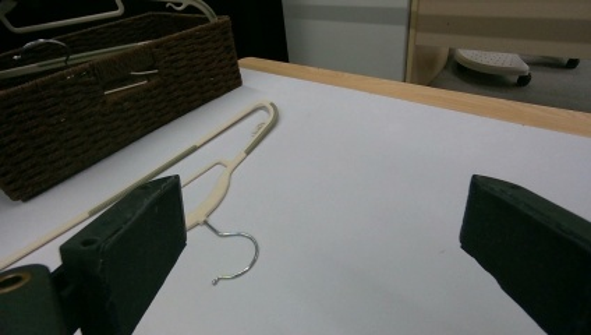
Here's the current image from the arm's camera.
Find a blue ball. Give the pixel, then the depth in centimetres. No blue ball visible
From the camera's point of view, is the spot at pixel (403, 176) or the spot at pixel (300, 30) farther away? spot at pixel (300, 30)
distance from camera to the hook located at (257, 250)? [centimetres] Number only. 26.6
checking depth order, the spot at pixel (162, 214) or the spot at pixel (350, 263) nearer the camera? spot at pixel (162, 214)
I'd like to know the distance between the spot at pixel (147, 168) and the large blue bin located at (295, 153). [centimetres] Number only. Not found
